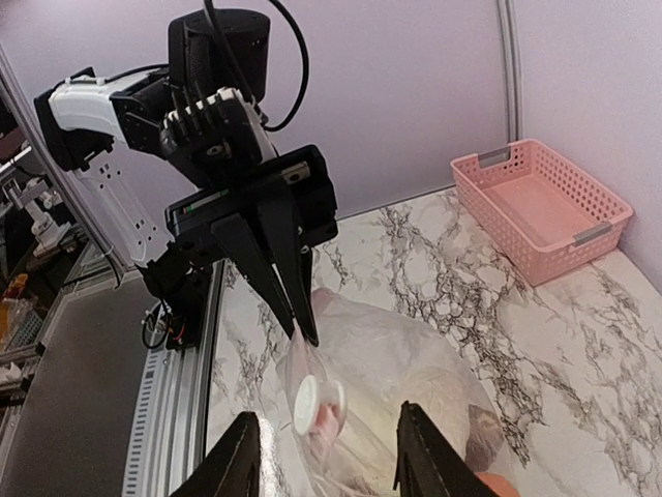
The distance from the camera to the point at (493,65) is 64.8 cm.
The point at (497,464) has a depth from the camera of 30.7 cm.
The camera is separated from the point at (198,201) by 19.7 cm.
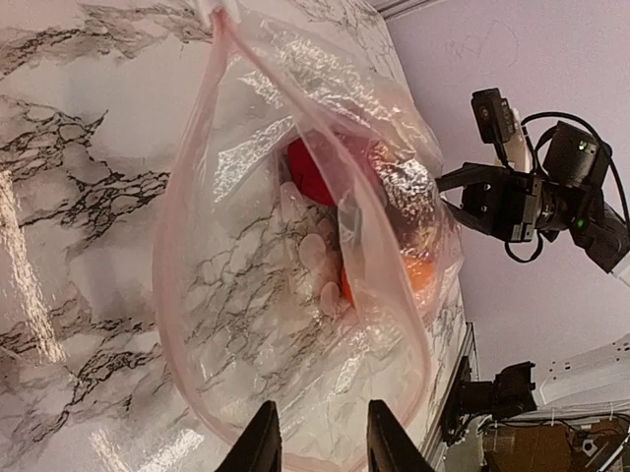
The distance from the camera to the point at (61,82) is 11.1 cm.
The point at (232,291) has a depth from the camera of 18.5 cm.
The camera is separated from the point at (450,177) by 28.5 cm.
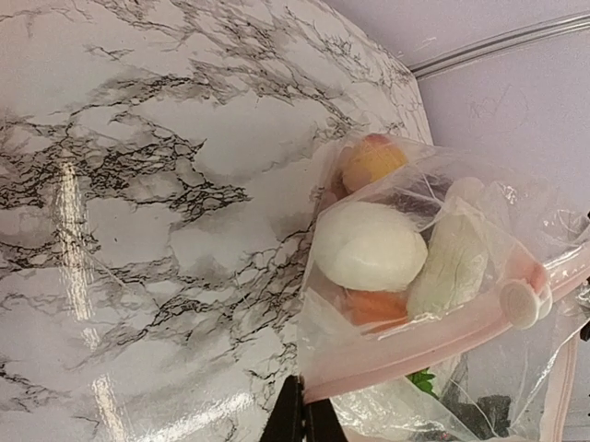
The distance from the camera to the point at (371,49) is 49.3 cm.
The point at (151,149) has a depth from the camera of 18.5 cm.
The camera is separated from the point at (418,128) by 59.3 cm.
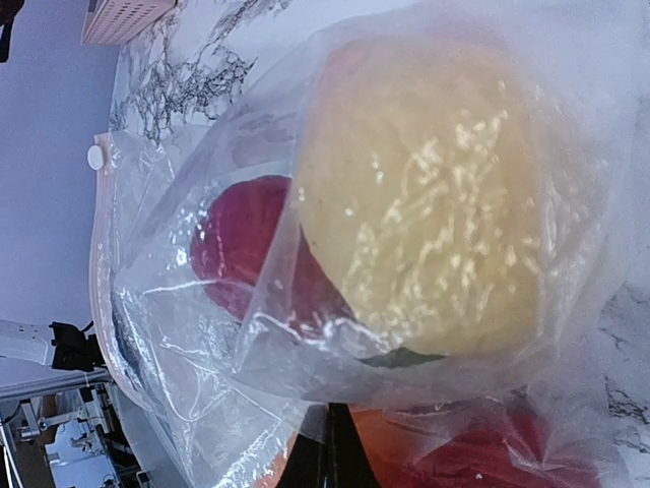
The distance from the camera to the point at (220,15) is 24.4 cm.
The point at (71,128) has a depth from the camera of 57.1 cm.
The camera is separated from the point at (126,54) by 48.3 cm.
